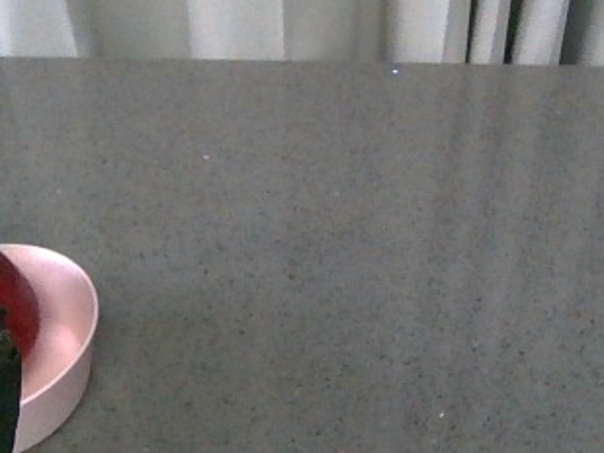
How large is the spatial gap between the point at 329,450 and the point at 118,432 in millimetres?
102

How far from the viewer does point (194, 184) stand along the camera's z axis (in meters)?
0.56

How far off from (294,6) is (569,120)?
256 millimetres

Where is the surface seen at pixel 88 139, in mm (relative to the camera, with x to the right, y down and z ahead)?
(-168, -69, 604)

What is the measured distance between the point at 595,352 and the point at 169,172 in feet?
1.01

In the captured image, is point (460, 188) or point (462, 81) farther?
point (462, 81)

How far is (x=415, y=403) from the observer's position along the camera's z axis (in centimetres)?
39.9

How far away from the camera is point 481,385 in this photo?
0.41 m

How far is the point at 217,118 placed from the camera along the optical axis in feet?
2.09

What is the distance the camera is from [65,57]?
2.407ft

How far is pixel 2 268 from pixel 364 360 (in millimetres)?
191

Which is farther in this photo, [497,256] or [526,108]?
[526,108]

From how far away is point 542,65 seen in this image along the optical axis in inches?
28.44

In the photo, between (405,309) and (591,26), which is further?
(591,26)

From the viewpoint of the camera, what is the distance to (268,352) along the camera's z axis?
42.5 centimetres

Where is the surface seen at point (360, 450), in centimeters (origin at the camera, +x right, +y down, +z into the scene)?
(2.7, 10.5, 37.5)

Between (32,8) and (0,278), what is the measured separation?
0.42 metres

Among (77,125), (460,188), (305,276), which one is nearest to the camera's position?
(305,276)

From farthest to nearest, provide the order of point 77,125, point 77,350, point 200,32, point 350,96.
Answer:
point 200,32, point 350,96, point 77,125, point 77,350

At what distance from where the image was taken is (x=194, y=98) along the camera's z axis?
0.66 meters

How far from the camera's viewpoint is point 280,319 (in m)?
0.45

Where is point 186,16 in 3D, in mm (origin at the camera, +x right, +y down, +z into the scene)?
(-109, -198, 719)

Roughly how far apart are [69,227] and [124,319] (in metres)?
0.10
